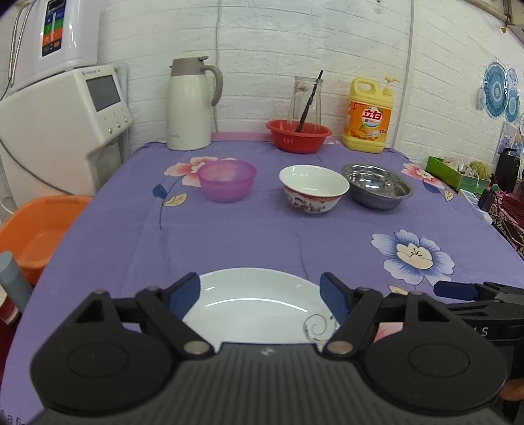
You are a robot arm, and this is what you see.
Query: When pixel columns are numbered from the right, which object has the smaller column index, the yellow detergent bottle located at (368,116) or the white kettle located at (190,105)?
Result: the yellow detergent bottle
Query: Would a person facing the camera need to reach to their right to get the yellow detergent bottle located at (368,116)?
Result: no
